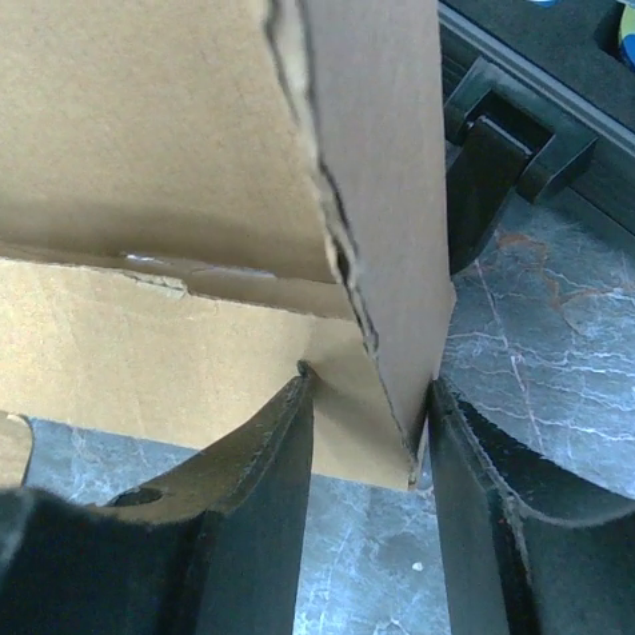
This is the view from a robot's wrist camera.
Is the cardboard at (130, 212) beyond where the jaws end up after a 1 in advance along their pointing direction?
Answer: yes
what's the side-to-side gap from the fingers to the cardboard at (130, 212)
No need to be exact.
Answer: Around 3 in to the left.
